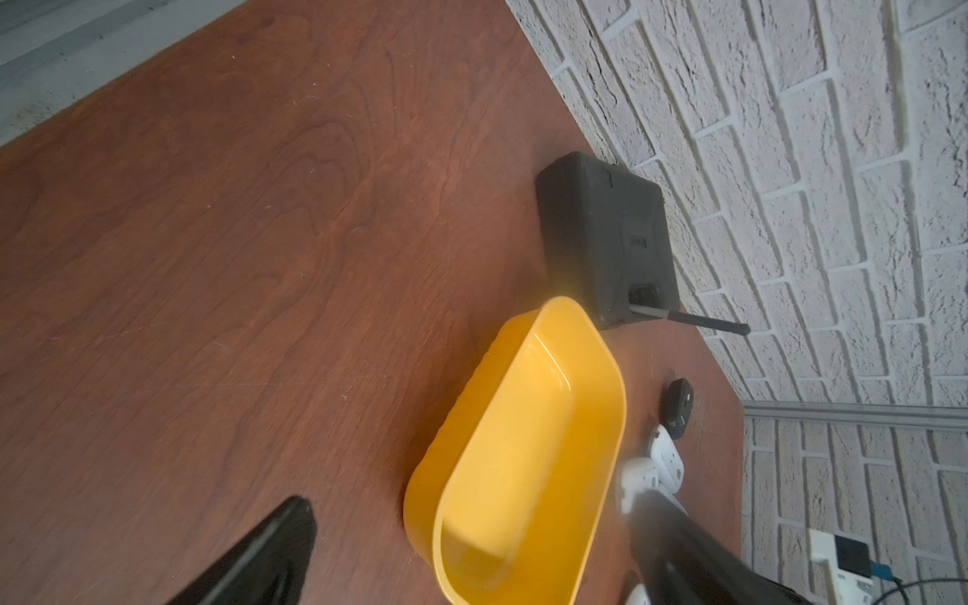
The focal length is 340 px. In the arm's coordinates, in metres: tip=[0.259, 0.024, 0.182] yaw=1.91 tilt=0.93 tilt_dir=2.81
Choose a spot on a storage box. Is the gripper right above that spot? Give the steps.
Storage box: pixel (524, 471)
Going straight down, the gripper lands at: (309, 437)
Error right in the picture: about 0.205 m
Error up in the picture: about -0.048 m
Picture right, in the arm's axes = (cos(yaw), sin(yaw)) = (cos(1.91), sin(1.91)) = (-0.333, 0.943)
Picture up, in the arm's axes = (-sin(yaw), cos(yaw)) = (-0.943, -0.333)
Move = error right * picture right + error up * picture up = 0.205 * (-0.333, 0.943) + (-0.048) * (-0.943, -0.333) = (-0.023, 0.209) m
Target = tip + move = (0.259, 0.024) + (-0.023, 0.209) = (0.236, 0.233) m
Length of the move = sqrt((-0.023)^2 + 0.209^2) = 0.210 m
Lined up (within 0.02 m)? 0.210 >= 0.02, so no
